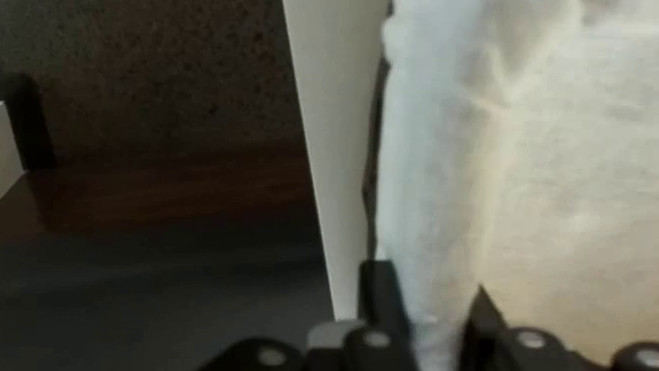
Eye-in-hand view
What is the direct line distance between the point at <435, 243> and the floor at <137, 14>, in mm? approximately 894mm
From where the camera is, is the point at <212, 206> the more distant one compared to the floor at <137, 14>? no
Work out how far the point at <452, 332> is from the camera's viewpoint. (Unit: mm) approximately 145mm
